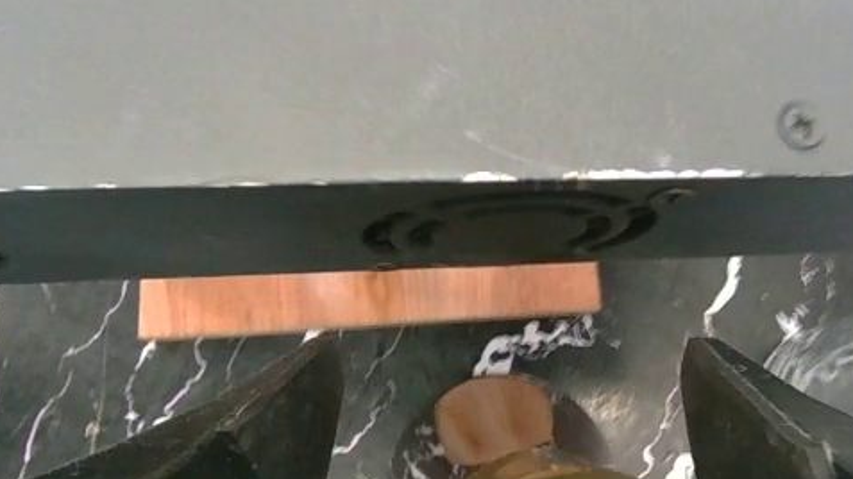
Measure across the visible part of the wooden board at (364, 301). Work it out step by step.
Real span ≈ 22.2 cm
Edge pixels: (139, 310), (600, 292)
Apparent span = √((600 - 139)² + (310 - 292)²) = 461 px
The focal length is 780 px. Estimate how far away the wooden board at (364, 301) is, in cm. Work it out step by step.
Distance from the camera = focal length · real span / apparent span = 780 · 22.2 / 461 = 37.6 cm
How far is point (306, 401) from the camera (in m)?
0.12
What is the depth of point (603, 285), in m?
0.40
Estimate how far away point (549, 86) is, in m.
0.08
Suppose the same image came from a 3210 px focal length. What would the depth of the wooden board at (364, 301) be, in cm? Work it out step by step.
Distance from the camera = focal length · real span / apparent span = 3210 · 22.2 / 461 = 154.6 cm
